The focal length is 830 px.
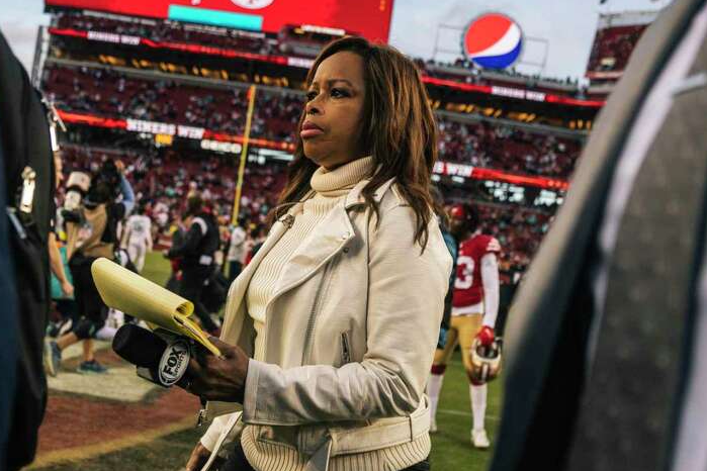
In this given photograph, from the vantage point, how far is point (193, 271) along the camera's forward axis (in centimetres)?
1017

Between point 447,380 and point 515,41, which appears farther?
point 515,41

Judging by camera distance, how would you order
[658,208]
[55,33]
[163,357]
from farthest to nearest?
[55,33], [163,357], [658,208]

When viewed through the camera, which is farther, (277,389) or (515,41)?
(515,41)

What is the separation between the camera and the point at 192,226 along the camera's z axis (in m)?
9.98

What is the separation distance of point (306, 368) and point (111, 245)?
279 inches

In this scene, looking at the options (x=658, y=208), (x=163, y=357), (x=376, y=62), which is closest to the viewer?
(x=658, y=208)

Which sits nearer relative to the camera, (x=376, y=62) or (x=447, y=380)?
(x=376, y=62)

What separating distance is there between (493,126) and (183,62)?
59.5ft

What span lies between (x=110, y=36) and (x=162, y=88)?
4.31 meters

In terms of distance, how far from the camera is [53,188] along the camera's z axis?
4.05 ft

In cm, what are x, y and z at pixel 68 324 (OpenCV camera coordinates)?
(-309, 97, 888)

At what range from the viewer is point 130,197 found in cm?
1064

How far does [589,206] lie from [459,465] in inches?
241

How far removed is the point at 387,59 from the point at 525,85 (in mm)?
48100

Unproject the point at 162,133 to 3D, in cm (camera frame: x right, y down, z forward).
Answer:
(-1018, -541, 4379)

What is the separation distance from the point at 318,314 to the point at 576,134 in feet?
159

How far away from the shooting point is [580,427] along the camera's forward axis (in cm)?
80

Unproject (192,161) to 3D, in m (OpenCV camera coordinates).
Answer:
(-9.04, -4.18, 46.30)

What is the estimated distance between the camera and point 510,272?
29277mm

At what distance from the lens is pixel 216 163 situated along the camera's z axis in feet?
152

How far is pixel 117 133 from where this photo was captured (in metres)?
46.3

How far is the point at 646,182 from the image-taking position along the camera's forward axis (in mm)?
788
